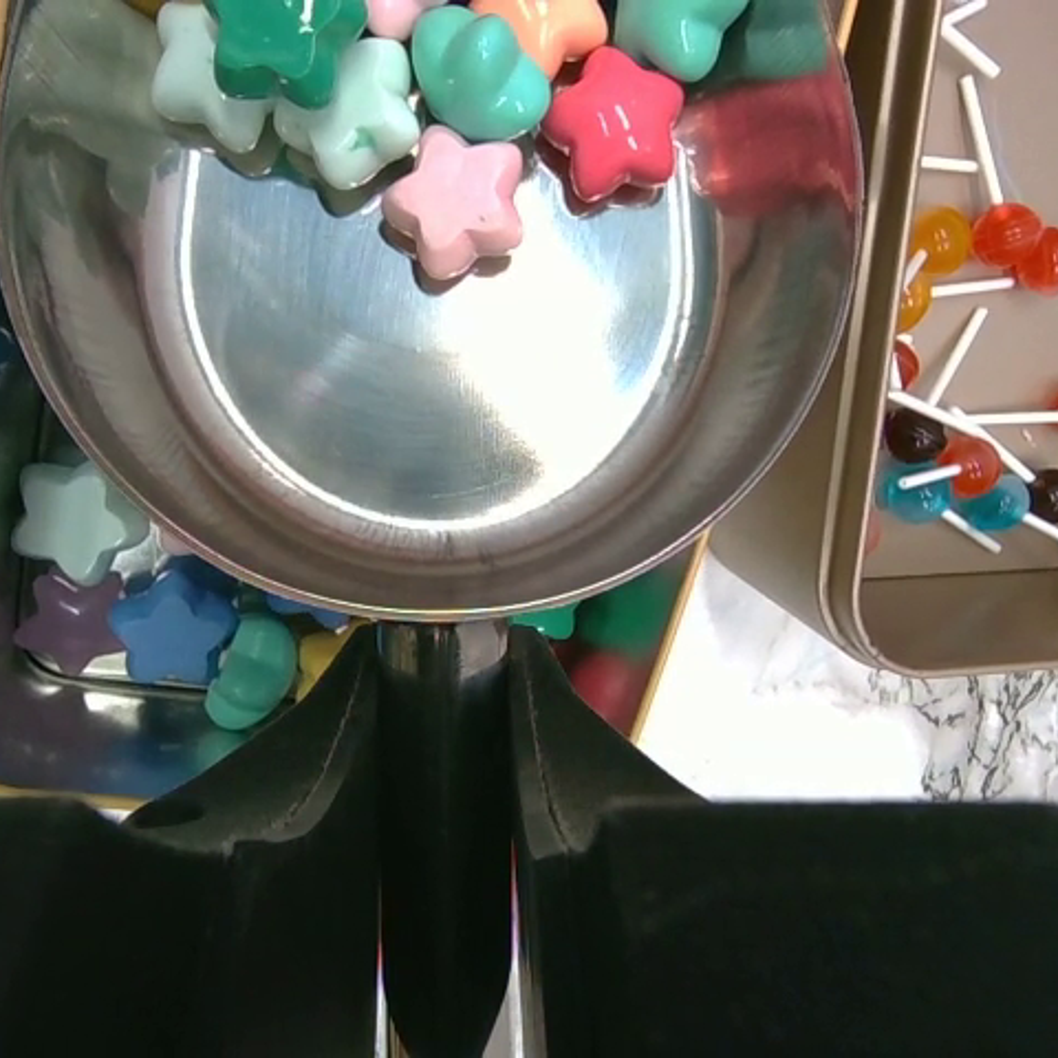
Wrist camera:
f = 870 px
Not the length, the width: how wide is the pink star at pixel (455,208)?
2.1cm

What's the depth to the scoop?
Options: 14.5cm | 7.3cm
14.5cm

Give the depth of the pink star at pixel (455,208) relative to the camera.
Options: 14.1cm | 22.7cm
14.1cm

